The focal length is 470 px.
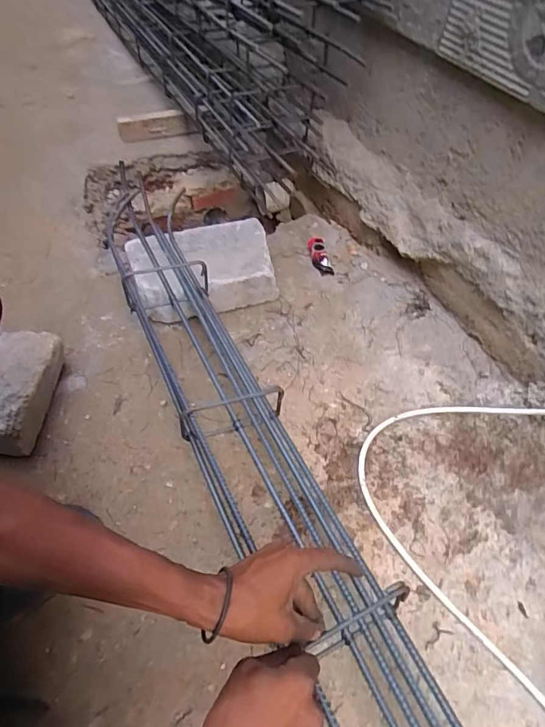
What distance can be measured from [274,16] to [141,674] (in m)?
1.267

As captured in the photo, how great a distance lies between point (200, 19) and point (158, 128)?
0.333m

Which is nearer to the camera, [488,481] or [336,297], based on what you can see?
[488,481]

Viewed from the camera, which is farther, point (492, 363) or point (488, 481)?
point (492, 363)

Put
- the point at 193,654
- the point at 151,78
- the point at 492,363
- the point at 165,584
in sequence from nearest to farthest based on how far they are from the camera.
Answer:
the point at 165,584 < the point at 193,654 < the point at 492,363 < the point at 151,78

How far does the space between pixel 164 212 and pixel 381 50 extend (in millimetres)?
784

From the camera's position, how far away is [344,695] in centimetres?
53.4

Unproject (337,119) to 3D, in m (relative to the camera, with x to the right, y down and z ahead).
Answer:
(0.164, -0.615, 1.178)

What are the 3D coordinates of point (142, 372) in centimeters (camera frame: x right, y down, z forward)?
(-23.8, 1.7, 85.4)

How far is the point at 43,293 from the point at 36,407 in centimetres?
37.0

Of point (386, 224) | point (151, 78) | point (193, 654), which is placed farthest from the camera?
point (151, 78)

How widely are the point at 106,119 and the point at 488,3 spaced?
1340 mm

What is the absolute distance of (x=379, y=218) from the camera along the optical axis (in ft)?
3.370

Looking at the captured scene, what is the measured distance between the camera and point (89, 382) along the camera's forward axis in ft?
2.726

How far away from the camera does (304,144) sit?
3.836ft

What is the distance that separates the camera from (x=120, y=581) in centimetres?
36.5

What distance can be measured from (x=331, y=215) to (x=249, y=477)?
0.811m

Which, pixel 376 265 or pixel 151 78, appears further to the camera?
pixel 151 78

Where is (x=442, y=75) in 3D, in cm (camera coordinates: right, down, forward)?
(30.3, -51.3, 83.3)

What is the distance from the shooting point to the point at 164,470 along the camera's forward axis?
71.4 cm

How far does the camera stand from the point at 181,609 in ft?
1.205

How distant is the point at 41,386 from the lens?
0.749m

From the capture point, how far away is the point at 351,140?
44.05 inches
